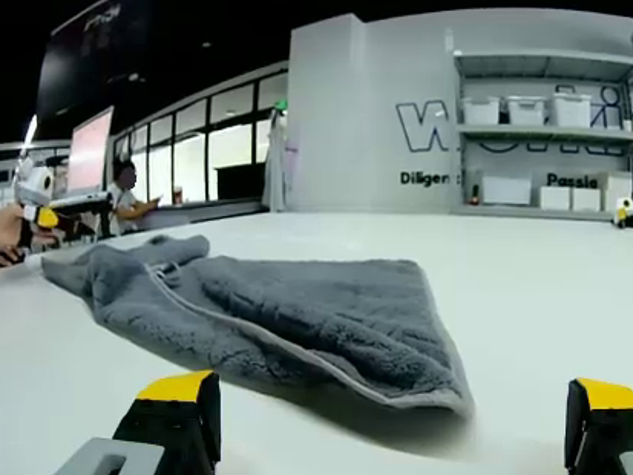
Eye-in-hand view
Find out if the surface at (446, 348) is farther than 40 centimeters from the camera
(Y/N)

N

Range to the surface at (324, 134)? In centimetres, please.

290.1 centimeters

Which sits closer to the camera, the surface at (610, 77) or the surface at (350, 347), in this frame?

The surface at (350, 347)

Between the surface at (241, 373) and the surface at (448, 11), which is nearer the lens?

The surface at (241, 373)

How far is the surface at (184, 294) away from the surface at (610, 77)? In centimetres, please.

295.5 centimeters

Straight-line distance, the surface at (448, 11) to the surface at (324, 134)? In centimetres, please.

167.8 centimeters

